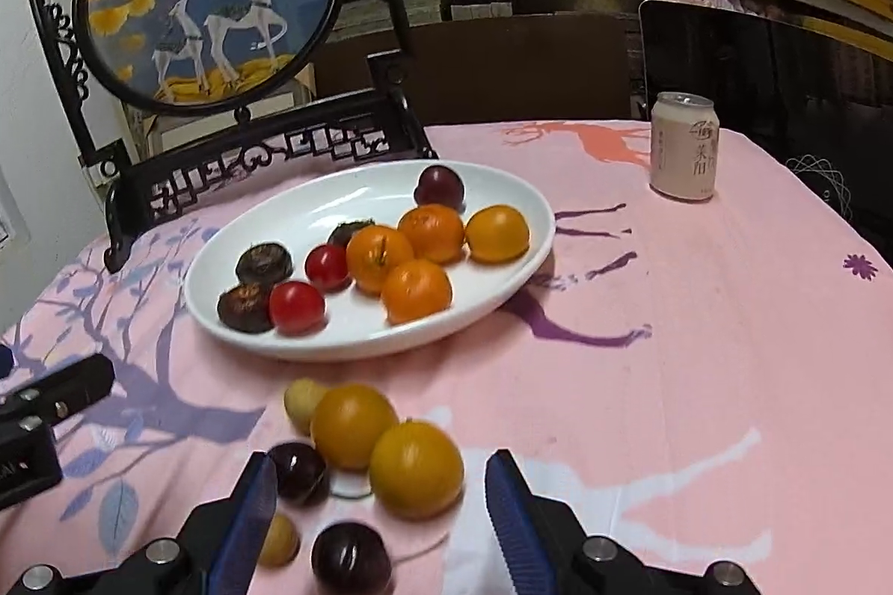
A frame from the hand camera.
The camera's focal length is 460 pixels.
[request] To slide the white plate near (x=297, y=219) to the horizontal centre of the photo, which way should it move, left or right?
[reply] right
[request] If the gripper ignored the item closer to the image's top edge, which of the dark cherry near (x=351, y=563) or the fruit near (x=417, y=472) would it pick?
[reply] the dark cherry
